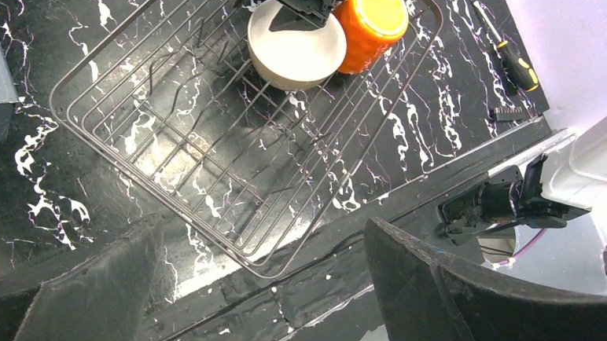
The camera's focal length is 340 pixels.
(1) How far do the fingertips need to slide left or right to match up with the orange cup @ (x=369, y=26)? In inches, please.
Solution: 4.7 to the right
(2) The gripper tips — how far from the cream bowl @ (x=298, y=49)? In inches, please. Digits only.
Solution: 11.2
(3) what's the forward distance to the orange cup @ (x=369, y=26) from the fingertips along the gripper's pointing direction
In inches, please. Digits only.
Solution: 12.0
